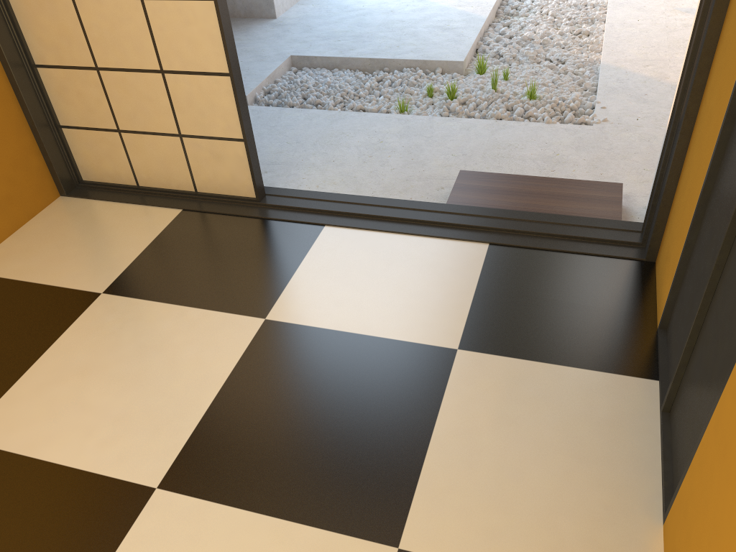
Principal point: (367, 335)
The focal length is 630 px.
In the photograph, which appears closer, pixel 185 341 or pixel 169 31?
pixel 185 341

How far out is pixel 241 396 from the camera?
6.23ft

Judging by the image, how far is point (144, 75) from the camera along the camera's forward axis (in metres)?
2.49

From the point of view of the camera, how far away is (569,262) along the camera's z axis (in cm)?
227

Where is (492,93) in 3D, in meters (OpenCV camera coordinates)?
(0.74, -1.44, 3.75)

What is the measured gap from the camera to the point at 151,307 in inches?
88.6

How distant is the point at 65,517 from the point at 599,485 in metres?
1.36

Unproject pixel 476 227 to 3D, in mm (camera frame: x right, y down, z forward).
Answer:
(422, -420, 2458)

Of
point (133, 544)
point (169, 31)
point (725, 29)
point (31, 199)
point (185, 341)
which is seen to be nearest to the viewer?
point (133, 544)

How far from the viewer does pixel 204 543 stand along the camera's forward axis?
1547 millimetres

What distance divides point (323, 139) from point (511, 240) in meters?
1.51

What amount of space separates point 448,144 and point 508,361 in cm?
175

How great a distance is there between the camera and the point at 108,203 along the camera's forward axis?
2.84m

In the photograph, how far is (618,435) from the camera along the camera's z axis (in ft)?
5.56

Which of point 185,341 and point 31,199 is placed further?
point 31,199

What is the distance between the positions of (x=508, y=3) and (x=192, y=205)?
3.74 m

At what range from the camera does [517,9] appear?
509 cm

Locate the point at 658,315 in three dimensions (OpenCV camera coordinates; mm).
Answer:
(924, -66, 2021)

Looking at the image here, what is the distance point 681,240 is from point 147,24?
199cm

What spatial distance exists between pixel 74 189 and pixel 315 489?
2.09 m

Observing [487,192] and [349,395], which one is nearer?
[349,395]

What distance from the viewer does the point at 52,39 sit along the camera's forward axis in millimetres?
2507

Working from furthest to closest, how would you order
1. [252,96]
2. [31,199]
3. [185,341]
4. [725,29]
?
1. [252,96]
2. [31,199]
3. [185,341]
4. [725,29]
